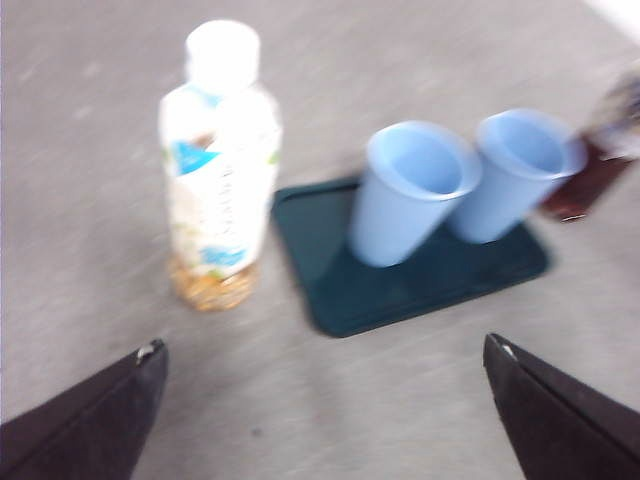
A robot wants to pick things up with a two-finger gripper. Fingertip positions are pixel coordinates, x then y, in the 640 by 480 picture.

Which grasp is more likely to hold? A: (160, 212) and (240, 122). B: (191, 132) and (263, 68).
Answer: B

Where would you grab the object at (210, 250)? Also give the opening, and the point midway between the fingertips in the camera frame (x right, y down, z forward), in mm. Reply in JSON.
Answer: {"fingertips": [[162, 99], [279, 109]], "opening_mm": 58, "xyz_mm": [-53, -70, 232]}

